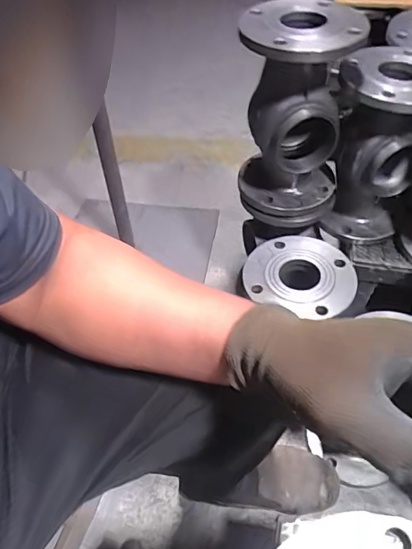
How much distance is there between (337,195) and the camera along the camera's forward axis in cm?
81.8

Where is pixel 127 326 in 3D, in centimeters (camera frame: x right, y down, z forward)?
(-5.8, 3.9, 32.8)

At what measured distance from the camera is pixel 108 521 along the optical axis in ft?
2.37

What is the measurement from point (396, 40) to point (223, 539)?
2.853 feet

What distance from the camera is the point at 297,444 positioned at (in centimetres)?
78.8

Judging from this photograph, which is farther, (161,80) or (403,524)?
(161,80)

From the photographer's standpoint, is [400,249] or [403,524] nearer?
[403,524]

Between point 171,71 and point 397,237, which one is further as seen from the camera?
point 171,71

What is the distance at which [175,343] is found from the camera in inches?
11.96

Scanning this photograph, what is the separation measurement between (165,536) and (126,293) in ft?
1.81

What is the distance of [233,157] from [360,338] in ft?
3.58

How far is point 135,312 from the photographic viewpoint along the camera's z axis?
1.081 ft

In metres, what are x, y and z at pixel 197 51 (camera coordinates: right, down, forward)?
(-0.020, -0.592, 1.209)

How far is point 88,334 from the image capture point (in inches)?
13.44

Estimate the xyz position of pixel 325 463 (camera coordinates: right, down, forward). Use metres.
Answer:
(0.205, 0.324, 0.732)

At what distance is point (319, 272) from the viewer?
2.295 feet

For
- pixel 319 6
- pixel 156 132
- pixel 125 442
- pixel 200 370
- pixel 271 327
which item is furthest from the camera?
pixel 156 132

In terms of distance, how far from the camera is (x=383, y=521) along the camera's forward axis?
11.10 inches

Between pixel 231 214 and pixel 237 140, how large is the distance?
0.839 ft

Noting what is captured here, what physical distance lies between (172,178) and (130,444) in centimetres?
98.7

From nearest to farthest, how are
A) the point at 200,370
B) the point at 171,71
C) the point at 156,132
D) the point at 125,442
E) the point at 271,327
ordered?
the point at 271,327, the point at 200,370, the point at 125,442, the point at 171,71, the point at 156,132

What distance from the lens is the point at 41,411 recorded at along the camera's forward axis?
16.09 inches

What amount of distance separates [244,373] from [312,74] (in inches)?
19.70
